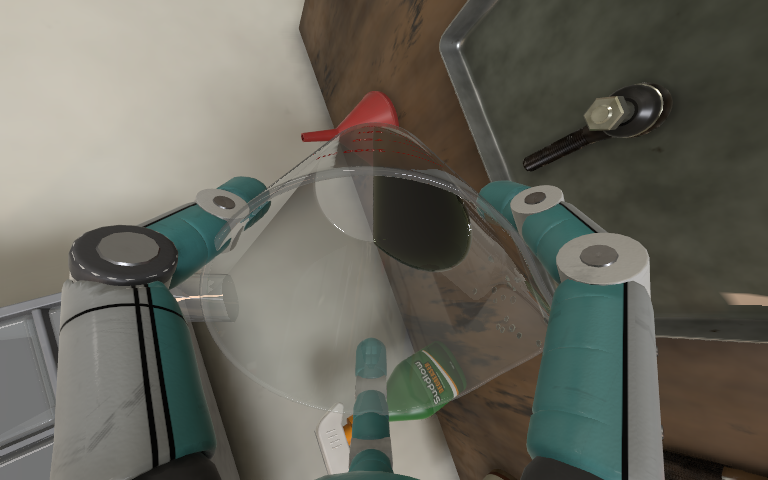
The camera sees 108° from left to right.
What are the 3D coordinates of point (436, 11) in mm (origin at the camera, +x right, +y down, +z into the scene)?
(57, -248, 303)

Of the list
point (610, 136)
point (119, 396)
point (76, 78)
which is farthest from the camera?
point (76, 78)

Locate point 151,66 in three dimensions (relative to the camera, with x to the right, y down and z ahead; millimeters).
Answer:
(-371, -277, 446)

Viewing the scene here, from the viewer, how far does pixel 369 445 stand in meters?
0.120

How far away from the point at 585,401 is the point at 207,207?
4.10 inches

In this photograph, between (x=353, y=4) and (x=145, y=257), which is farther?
(x=353, y=4)

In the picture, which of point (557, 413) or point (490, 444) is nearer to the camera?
point (557, 413)

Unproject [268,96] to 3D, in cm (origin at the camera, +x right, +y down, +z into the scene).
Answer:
(-21.7, -27.0, 52.6)

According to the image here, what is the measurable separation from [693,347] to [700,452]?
0.291 ft

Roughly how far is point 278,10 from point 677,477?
2.868 feet

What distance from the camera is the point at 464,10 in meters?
0.249

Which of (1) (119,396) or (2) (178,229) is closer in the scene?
(1) (119,396)

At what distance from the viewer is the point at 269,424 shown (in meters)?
0.413

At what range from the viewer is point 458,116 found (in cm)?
31.6

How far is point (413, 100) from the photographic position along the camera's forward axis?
14.43 inches

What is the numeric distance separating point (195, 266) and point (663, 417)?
0.348 m

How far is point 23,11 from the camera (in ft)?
1.272

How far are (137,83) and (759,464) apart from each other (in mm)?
786

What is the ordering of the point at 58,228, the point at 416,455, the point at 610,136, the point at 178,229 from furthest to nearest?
the point at 416,455 > the point at 58,228 > the point at 610,136 > the point at 178,229

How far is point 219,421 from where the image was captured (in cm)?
36.7

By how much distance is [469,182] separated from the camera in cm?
32.7

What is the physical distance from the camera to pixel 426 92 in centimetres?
34.5

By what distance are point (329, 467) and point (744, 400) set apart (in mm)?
372
